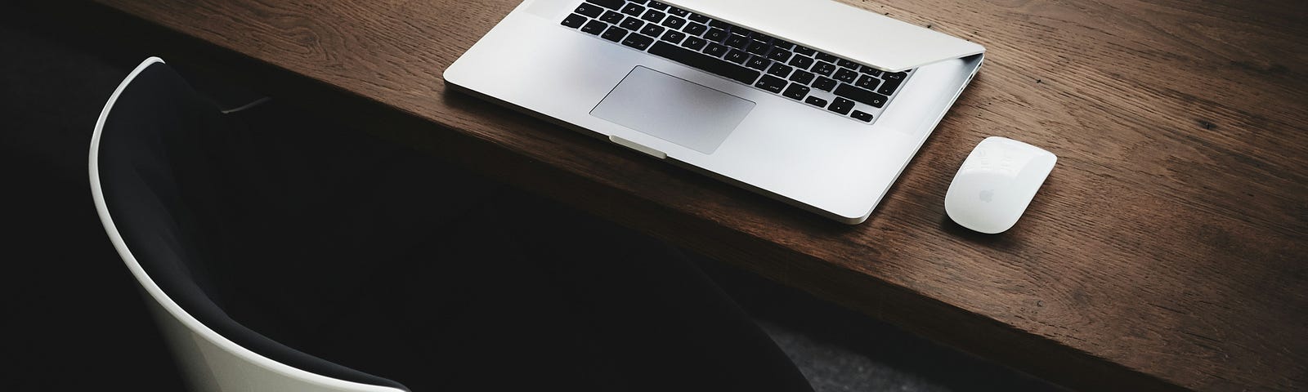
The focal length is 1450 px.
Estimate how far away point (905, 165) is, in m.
1.247
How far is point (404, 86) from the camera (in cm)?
136.9
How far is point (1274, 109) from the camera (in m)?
1.314
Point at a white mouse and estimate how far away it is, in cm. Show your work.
Pixel: (997, 184)
Edges: (954, 220), (1040, 148)
Apparent size = √((1040 - 954)² + (220 - 148)²) = 112 px
Physical size ≈ 9.2 cm
Depth = focal length × physical size / apparent size = 1450 × 9.2 / 112 = 119.1 cm
